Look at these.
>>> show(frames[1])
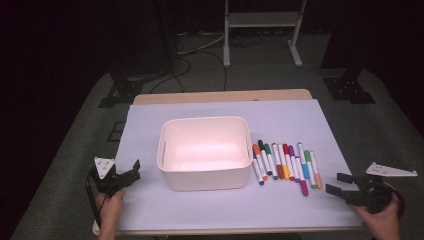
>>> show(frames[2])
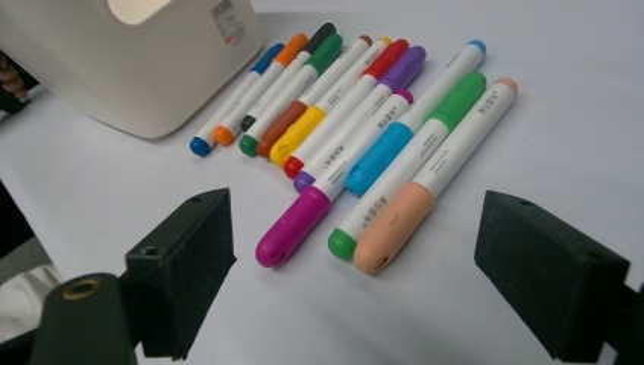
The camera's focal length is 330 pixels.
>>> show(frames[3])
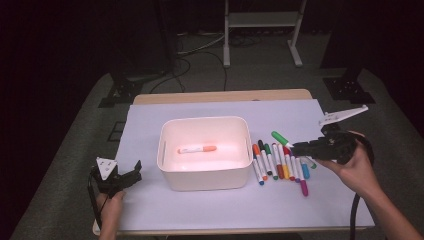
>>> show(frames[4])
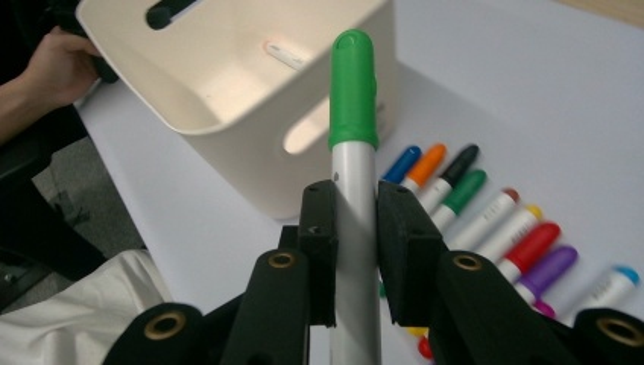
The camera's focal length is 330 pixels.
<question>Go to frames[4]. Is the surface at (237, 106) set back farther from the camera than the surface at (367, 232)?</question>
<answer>yep</answer>
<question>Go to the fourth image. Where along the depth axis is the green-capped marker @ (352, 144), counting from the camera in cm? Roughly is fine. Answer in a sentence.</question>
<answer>I'd say 11 cm.</answer>
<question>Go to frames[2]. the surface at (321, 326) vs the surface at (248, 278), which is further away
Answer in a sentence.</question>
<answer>That's the surface at (248, 278).</answer>
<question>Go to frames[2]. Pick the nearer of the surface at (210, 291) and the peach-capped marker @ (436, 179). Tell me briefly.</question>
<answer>Going with the surface at (210, 291).</answer>
